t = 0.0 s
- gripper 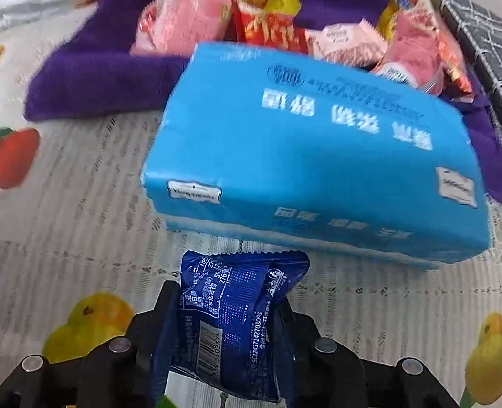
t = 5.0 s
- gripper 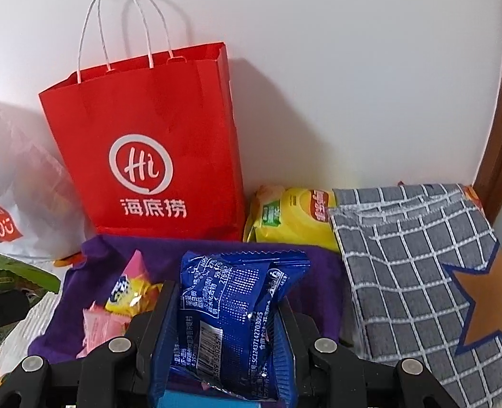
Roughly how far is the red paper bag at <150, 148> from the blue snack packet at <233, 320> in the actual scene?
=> 26.7cm.
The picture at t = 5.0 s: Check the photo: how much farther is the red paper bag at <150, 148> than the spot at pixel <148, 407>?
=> 25.6cm.
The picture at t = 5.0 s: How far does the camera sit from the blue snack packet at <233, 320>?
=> 9.4cm.
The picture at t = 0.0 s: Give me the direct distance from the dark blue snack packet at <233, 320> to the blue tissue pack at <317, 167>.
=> 6.0cm.
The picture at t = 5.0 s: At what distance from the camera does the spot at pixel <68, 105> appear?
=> 27.7cm.
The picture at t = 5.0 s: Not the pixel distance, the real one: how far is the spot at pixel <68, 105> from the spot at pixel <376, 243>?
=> 42.3cm.
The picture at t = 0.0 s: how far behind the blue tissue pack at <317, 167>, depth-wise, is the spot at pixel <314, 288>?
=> 3.8cm.
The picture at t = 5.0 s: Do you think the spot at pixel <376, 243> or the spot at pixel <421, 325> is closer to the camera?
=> The spot at pixel <421, 325>.
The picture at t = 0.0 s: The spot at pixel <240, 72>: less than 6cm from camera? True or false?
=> False.
